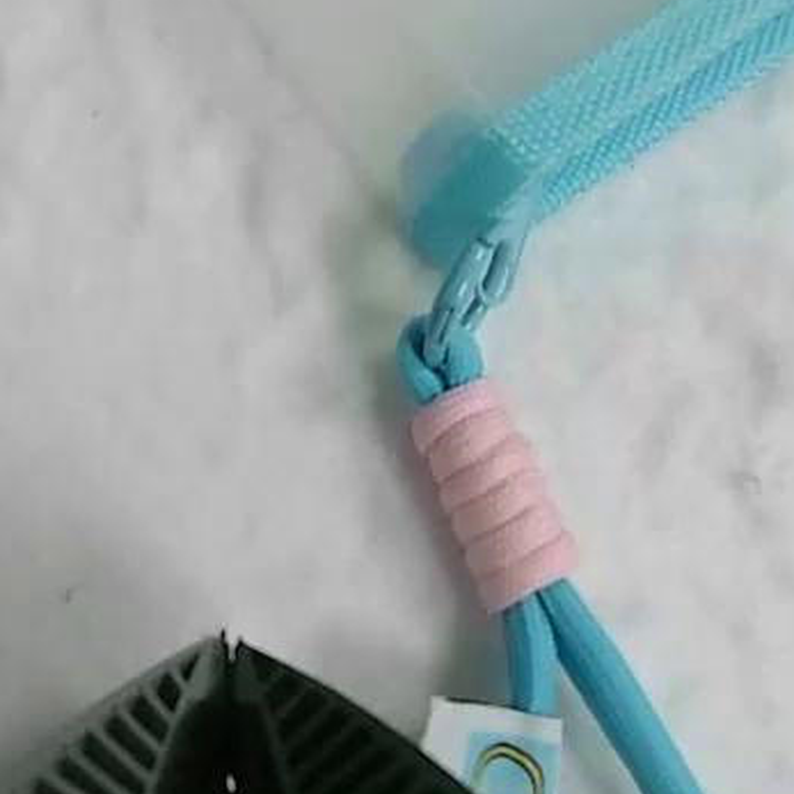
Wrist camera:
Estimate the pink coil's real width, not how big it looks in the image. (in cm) About 1.5 centimetres.
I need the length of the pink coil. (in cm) Best guess, 3.2 centimetres.
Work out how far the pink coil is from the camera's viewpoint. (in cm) That's 15.7 centimetres.
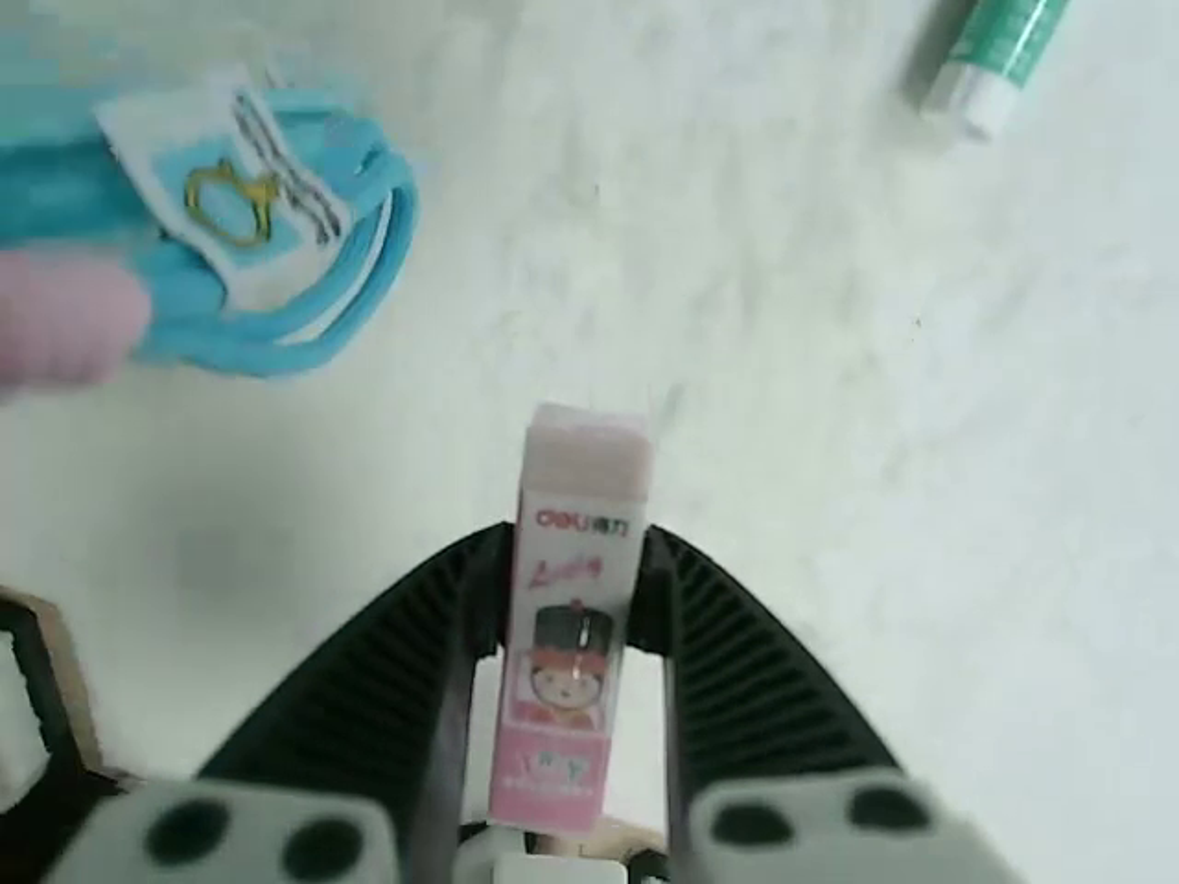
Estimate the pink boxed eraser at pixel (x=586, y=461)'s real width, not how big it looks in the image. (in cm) About 1.7 centimetres.
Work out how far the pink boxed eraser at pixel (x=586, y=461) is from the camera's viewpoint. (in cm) That's 11.9 centimetres.
